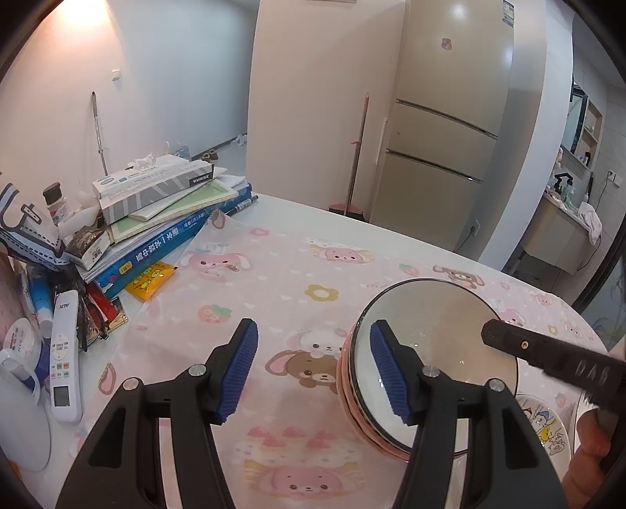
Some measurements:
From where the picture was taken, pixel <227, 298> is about 23.7 cm away.
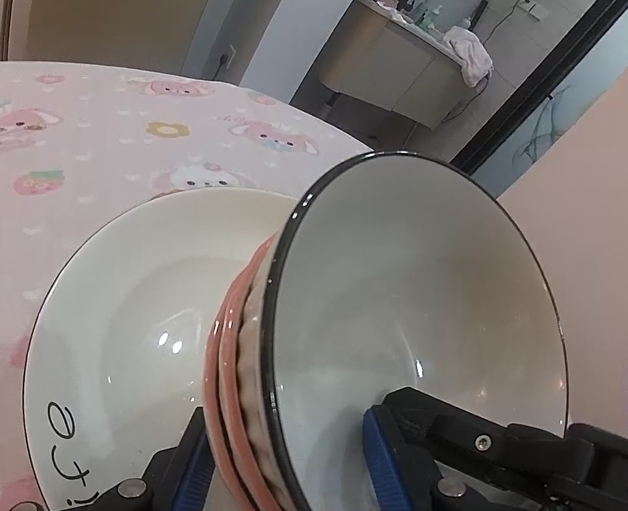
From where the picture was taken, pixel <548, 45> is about 144.5 cm away.
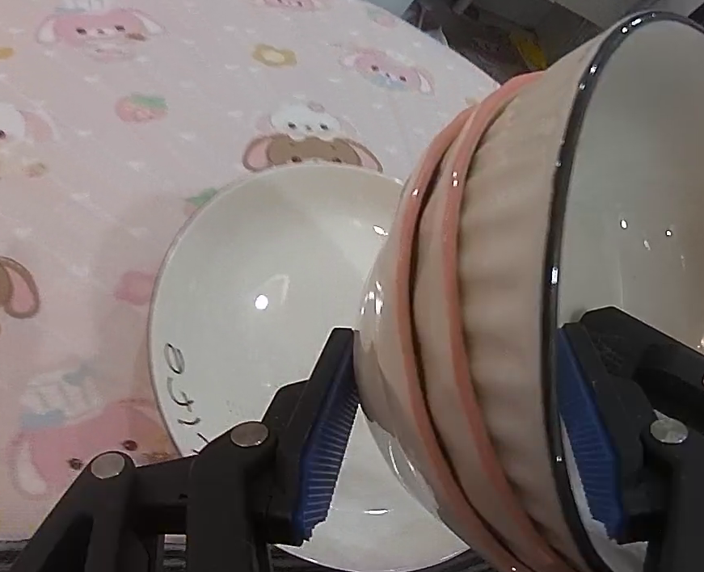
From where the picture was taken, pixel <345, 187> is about 26.7 cm away.
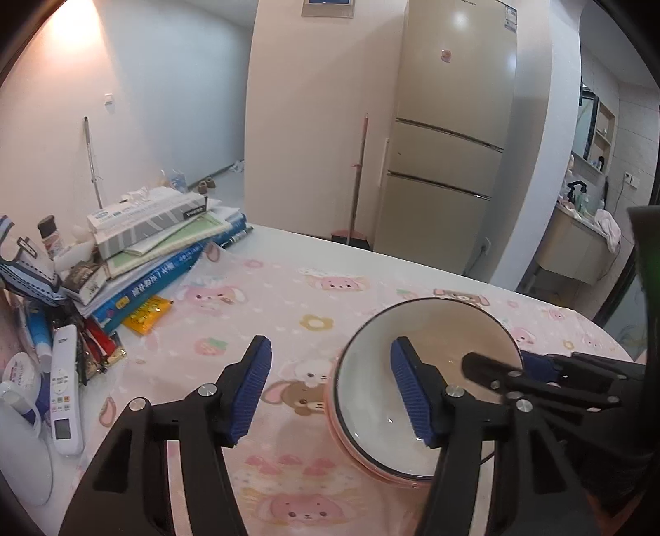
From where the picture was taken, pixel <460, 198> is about 101.2 cm away.
